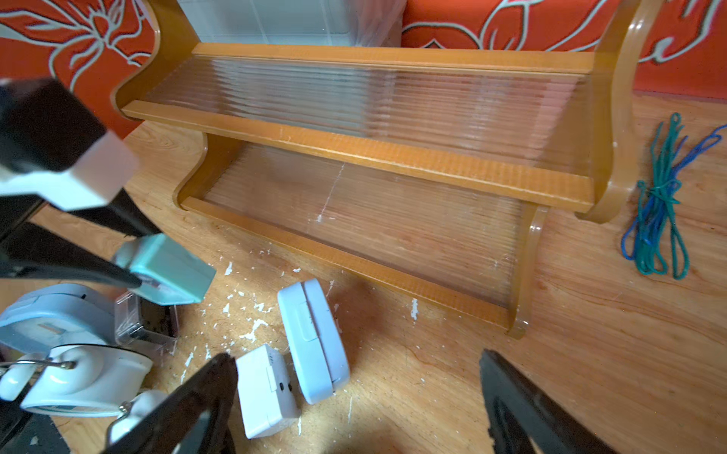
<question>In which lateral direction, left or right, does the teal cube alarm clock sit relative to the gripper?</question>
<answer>Left, I think.</answer>
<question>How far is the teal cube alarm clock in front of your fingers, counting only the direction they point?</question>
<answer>About 10.5 cm along the axis.</answer>
